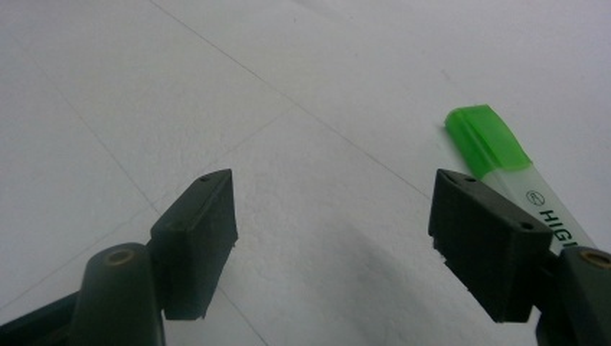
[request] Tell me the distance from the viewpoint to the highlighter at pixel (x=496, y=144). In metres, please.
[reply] 0.14 metres.
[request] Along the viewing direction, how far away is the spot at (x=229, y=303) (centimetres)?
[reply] 12 centimetres.
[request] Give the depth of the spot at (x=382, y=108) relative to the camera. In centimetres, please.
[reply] 18 centimetres.
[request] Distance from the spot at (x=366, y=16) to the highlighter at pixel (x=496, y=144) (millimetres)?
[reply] 144 millimetres.
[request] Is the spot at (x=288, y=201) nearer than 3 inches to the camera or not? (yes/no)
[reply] No.
